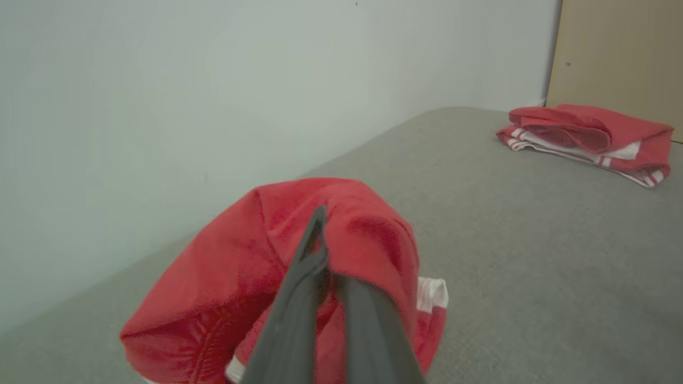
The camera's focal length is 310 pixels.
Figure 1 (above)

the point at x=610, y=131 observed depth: 0.333 metres
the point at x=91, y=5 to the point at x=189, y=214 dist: 0.322 metres
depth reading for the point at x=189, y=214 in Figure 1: 0.516 metres
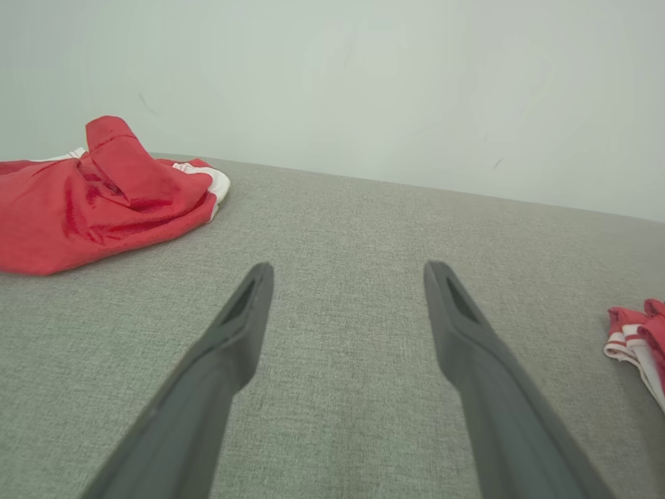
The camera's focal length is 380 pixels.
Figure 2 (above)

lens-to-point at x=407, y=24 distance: 0.531 metres
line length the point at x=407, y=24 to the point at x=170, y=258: 0.472 metres
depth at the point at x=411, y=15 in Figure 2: 0.524 metres
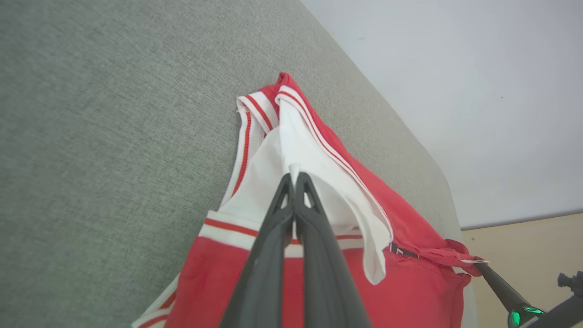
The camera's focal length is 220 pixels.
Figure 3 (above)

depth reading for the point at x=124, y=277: 0.105 metres
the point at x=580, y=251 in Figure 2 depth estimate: 0.347 metres
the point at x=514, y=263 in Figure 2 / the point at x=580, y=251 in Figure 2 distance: 0.090 metres
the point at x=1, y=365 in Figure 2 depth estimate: 0.200 metres
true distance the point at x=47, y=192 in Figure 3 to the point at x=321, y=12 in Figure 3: 0.560 metres
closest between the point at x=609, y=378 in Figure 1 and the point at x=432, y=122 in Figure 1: the point at x=609, y=378 in Figure 1
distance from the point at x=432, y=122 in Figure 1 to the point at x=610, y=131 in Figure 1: 0.262 metres
